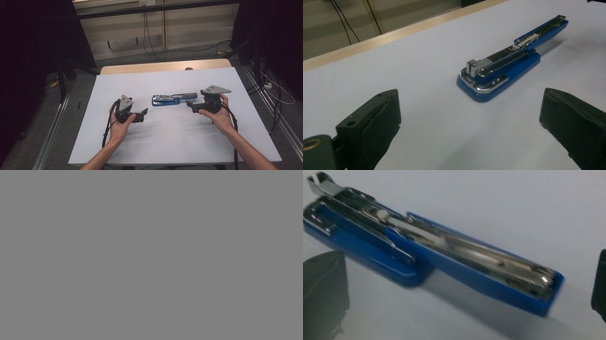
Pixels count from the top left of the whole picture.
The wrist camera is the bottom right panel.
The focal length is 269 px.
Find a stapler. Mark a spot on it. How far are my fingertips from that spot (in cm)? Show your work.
Where the fingertips would meet: at (466, 258), depth ≈ 11.2 cm
Stapler: at (425, 248), depth ≈ 16.8 cm
Forward = object depth - fingertip depth = 16.8 - 11.2 = 5.6 cm
Right of the fingertips ≈ -2.1 cm
Down from the fingertips ≈ -0.3 cm
Straight-line distance = sqrt(forward^2 + right^2 + down^2) = sqrt(5.6^2 + (-2.1)^2 + (-0.3)^2) = 6.0 cm
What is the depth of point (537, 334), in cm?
15.5
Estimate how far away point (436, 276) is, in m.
0.19
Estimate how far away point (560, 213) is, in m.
0.23
